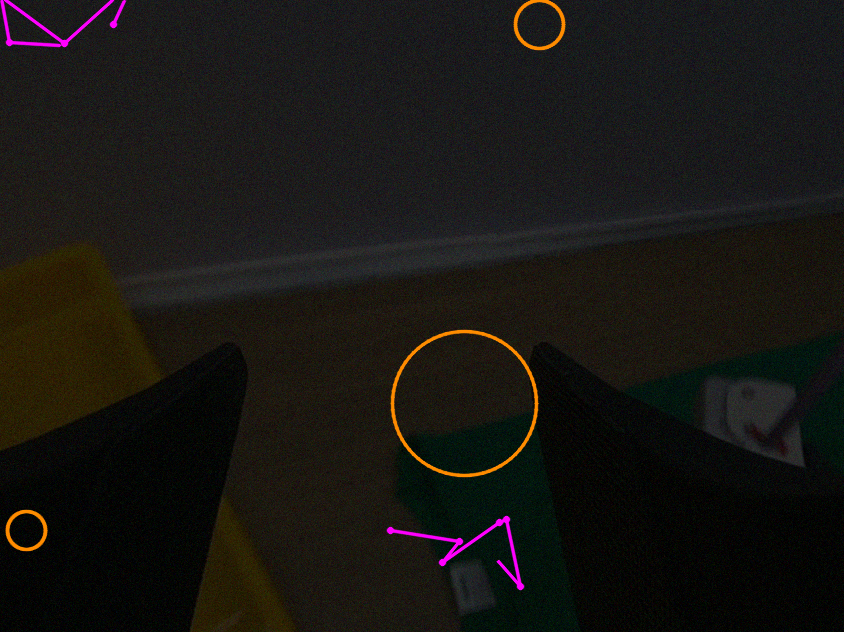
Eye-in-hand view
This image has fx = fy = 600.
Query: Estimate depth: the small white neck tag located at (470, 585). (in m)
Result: 0.440 m
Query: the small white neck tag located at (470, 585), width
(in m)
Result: 0.029 m
